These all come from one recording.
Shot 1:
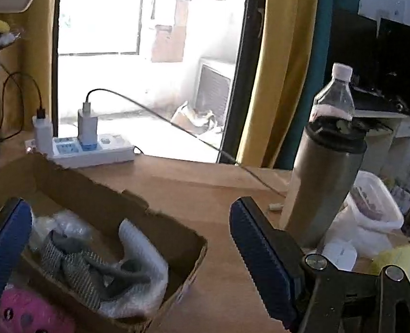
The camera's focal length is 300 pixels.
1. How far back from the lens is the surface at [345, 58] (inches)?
About 56.1in.
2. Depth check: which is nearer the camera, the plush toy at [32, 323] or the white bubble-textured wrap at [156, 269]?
The closer one is the plush toy.
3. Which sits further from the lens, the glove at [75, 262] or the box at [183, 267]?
That's the box.
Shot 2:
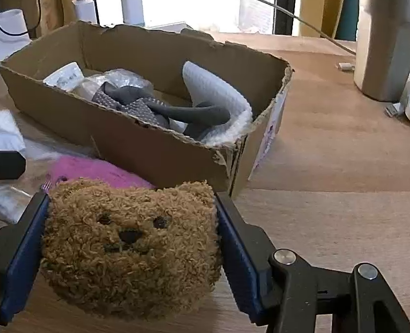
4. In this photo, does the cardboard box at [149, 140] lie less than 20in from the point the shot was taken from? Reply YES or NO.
YES
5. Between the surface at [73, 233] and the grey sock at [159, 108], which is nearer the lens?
The closer one is the surface at [73, 233].
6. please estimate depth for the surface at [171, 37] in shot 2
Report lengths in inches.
It's roughly 10.8in from the lens.
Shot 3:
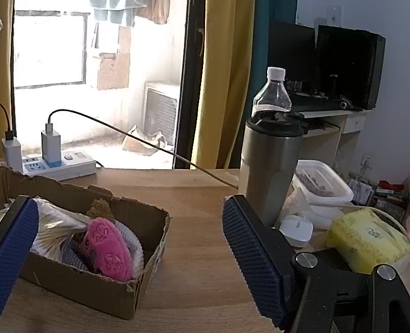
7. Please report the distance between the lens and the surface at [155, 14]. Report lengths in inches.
Roughly 62.7in.
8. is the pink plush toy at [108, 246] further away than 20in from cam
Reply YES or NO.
NO
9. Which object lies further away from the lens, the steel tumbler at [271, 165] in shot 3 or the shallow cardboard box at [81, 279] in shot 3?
The steel tumbler sits farther back.
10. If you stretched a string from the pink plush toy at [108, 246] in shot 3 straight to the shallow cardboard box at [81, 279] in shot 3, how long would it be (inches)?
I'd say 1.7in.
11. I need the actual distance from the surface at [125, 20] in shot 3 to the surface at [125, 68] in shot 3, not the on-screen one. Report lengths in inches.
Straight line: 24.6in.
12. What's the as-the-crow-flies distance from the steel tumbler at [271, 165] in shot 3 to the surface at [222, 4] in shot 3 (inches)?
The distance is about 30.0in.
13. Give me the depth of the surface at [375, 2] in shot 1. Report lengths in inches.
61.8in.
